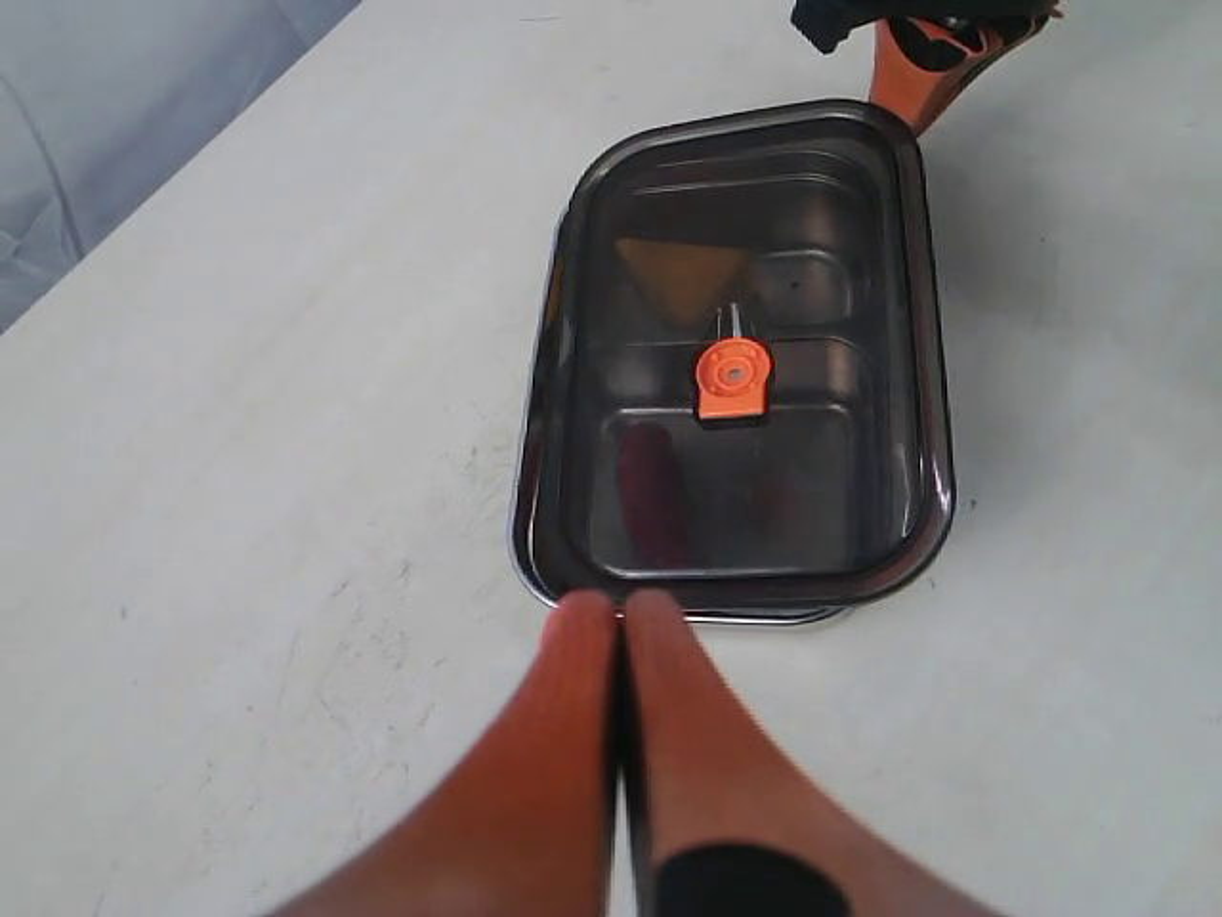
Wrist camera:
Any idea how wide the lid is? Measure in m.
0.168 metres
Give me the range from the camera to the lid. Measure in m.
0.433 metres
